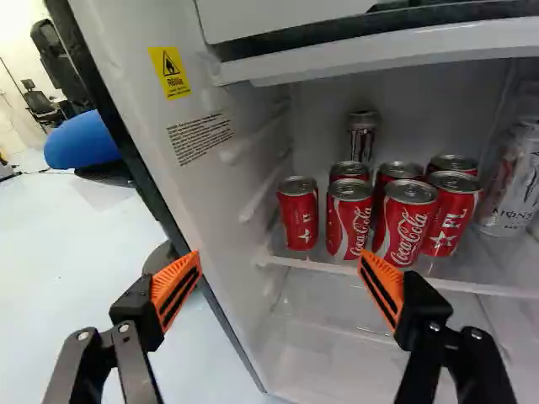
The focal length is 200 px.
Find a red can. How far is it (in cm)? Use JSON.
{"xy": [349, 194], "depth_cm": 24.0}
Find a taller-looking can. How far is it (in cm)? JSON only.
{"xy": [296, 191], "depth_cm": 25.9}
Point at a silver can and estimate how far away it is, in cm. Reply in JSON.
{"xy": [362, 126], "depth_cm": 34.8}
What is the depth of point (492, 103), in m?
0.323
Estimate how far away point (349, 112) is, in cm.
39.4
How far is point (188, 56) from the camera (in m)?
0.159
